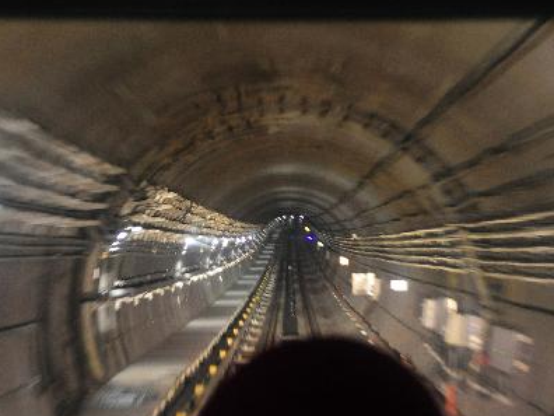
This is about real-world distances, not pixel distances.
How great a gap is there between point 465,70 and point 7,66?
7.35 ft

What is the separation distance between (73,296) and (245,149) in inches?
102

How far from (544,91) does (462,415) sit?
129 inches

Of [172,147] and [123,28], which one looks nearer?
[123,28]

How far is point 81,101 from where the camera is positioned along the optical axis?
642cm

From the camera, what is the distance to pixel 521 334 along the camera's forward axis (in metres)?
7.71

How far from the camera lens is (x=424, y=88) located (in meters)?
6.36

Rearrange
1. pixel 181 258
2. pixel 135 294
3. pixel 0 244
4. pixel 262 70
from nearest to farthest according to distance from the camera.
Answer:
pixel 262 70 → pixel 0 244 → pixel 135 294 → pixel 181 258

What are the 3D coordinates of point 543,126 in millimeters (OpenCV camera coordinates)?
(1436, -436, 5950)

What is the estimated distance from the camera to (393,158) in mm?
9528

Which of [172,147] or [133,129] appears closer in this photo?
[133,129]

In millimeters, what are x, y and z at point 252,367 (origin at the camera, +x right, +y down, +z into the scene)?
(-40, 260, 1783)

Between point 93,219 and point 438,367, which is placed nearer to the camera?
point 438,367

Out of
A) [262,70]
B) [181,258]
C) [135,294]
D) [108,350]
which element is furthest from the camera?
[181,258]

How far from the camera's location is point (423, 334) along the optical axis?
386 inches

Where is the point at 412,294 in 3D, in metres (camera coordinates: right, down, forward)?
(1.44, 0.93, 11.71)

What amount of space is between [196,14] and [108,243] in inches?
359

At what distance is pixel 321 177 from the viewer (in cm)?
1576

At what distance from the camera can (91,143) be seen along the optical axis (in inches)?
302

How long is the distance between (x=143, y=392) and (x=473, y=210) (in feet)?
18.2

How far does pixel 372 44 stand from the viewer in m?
5.28

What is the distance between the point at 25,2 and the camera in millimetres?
2856

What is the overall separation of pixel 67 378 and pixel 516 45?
23.5 feet
